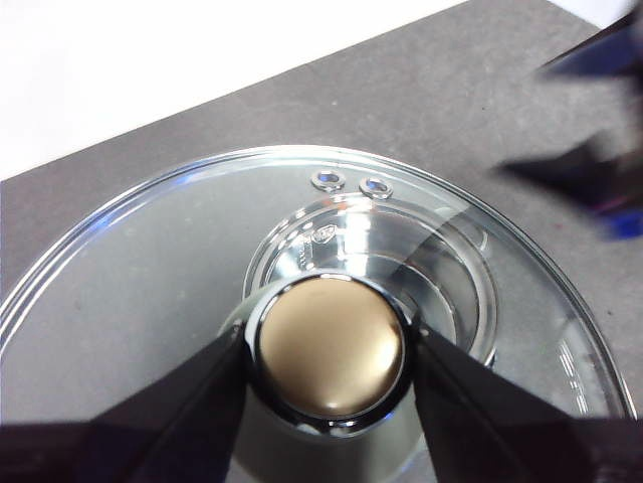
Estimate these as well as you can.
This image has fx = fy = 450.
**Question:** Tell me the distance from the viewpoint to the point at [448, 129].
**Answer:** 76.6 centimeters

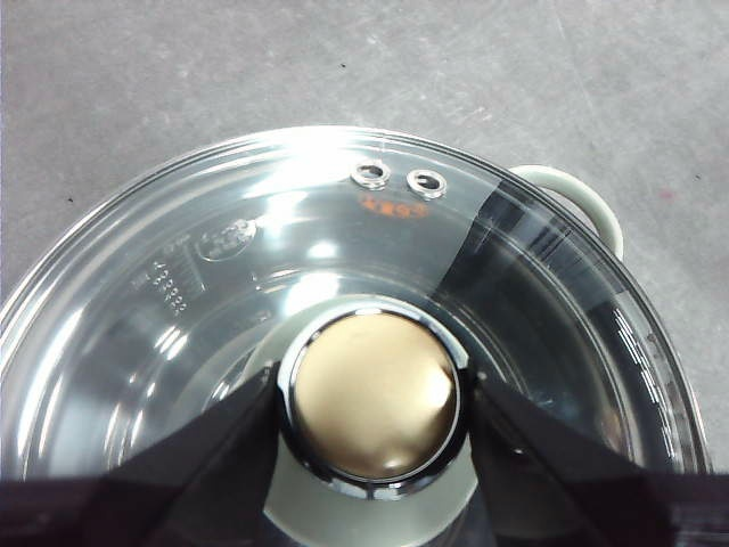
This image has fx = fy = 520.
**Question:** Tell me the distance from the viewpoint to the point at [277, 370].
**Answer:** 12.7 centimeters

